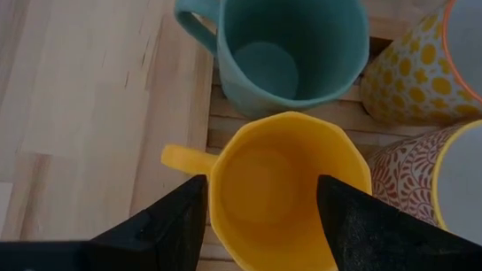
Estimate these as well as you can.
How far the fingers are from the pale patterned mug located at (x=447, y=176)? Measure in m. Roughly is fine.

Around 0.12 m to the pale patterned mug located at (x=447, y=176).

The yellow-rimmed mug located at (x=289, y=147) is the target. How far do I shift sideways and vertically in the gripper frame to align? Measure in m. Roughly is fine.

The alignment correction needed for the yellow-rimmed mug located at (x=289, y=147) in the end effector's frame is 0.03 m to the right and 0.02 m down.

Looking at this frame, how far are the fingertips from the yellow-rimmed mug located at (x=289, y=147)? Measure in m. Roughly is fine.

My estimate: 0.11 m.

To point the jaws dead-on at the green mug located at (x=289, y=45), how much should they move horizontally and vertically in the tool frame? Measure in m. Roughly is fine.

Translate 0.03 m to the right and 0.05 m up.

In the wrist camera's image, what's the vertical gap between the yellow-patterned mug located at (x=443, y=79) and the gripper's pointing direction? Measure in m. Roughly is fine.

Should be 0.03 m up.

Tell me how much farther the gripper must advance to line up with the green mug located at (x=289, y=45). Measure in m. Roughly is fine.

0.16 m or so.

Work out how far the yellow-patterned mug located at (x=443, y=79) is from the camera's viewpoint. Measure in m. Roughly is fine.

Close to 0.17 m.

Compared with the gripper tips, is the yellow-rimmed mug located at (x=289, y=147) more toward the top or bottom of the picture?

The yellow-rimmed mug located at (x=289, y=147) is nearer the top of the picture than the gripper tips.

